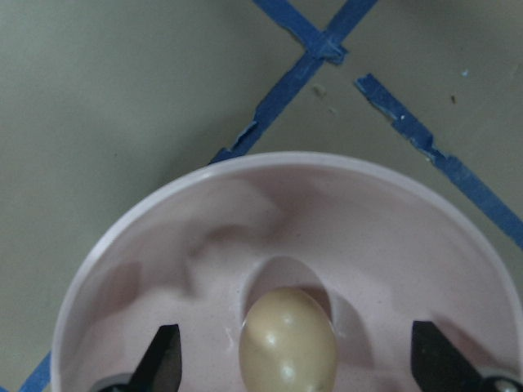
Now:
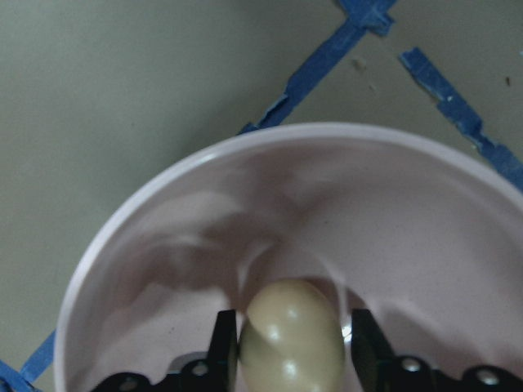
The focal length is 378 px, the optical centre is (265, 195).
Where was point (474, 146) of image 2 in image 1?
[428, 159]
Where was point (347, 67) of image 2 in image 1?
[309, 94]
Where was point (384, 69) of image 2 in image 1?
[342, 94]
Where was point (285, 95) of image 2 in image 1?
[254, 121]
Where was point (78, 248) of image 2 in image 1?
[69, 273]
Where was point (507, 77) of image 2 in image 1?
[452, 95]
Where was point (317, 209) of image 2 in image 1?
[289, 223]
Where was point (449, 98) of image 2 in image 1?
[402, 117]
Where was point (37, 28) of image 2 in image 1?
[23, 72]
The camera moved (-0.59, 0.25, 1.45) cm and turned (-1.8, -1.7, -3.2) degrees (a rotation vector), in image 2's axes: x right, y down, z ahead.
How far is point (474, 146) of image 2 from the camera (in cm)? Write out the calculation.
In image 1: (428, 159)
Lens distortion: small
With the camera's turn undone = (428, 159) rotated by (1.8, 1.7, 3.2) degrees = (444, 156)
Shift in x = 444 - 474 = -30 px
Pixels from centre = 444 - 265 = 179 px
Depth = (focal length × move right - pixels from centre × move ahead) / shift = (378 × (-0.59) - 179 × 1.45) / (-30) = (-223.02 - 259.55) / (-30) = -482.57 / (-30) = 16.1 cm
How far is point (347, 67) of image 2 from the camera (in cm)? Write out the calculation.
In image 1: (309, 94)
Lens distortion: small
With the camera's turn undone = (309, 94) rotated by (1.8, 1.7, 3.2) degrees = (327, 84)
Shift in x = 327 - 347 = -20 px
Pixels from centre = 327 - 265 = 62 px
Depth = (focal length × move right - pixels from centre × move ahead) / shift = (378 × (-0.59) - 62 × 1.45) / (-20) = (-223.02 - 89.9) / (-20) = -312.92 / (-20) = 15.6 cm
